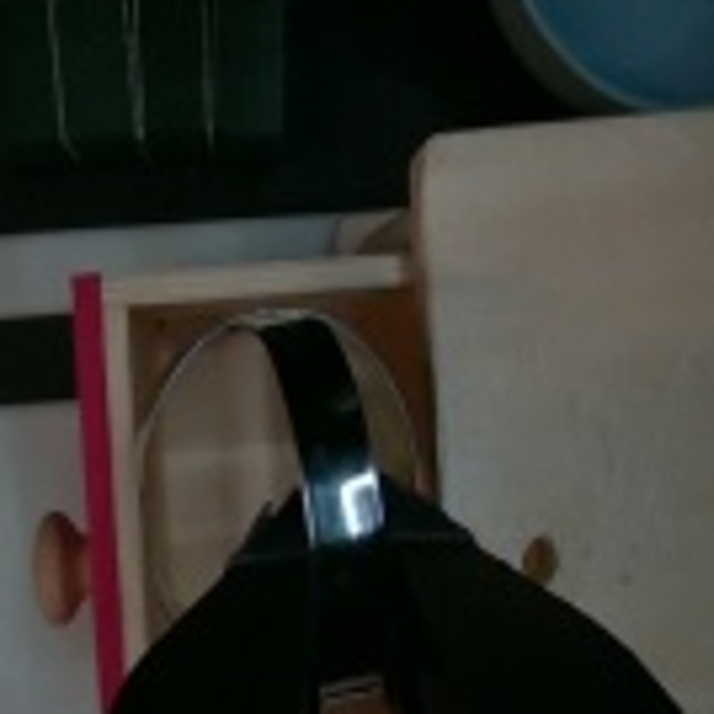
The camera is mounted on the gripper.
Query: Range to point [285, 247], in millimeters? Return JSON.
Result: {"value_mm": 313}
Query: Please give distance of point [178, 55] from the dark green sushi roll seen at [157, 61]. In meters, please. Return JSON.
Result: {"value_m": 0.007}
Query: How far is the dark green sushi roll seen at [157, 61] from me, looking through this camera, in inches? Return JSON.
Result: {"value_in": 10.9}
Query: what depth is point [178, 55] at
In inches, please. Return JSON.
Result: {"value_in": 11.0}
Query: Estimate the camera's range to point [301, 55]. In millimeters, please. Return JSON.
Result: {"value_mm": 318}
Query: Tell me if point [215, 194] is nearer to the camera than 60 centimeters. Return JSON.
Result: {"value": true}
